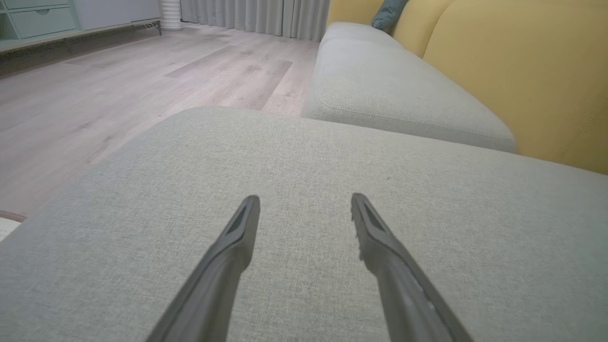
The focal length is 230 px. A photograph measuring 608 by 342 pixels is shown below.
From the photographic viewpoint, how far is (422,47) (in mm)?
1391

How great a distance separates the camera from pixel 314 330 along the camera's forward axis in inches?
5.87

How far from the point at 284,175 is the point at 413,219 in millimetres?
140

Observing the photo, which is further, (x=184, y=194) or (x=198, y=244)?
(x=184, y=194)

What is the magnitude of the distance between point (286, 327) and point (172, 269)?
0.305ft

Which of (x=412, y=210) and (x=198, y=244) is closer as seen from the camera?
(x=198, y=244)

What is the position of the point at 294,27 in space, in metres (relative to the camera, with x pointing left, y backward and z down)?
(0.124, -3.187, -2.143)

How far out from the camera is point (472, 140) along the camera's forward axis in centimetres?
55.9

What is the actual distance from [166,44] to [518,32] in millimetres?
2609

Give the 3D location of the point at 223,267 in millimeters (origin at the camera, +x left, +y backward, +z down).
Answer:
(24, -71, 27)

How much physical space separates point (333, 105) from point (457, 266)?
45.9 cm

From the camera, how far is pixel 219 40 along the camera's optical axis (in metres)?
2.54

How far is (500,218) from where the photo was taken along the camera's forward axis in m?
0.24

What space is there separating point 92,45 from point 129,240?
2.64 meters

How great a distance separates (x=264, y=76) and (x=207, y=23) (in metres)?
2.37

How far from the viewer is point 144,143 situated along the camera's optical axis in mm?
303

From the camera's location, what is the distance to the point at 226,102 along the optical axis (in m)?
1.30

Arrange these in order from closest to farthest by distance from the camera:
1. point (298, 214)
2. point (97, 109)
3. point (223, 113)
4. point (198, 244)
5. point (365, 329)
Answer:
point (365, 329)
point (198, 244)
point (298, 214)
point (223, 113)
point (97, 109)

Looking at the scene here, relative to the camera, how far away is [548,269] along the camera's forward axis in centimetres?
19.6

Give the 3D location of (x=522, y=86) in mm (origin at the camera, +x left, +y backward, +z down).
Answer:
(-623, -632, -272)

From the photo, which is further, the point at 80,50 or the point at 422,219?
the point at 80,50

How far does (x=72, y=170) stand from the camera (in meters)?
0.74

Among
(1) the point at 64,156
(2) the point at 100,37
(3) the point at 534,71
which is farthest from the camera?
(2) the point at 100,37
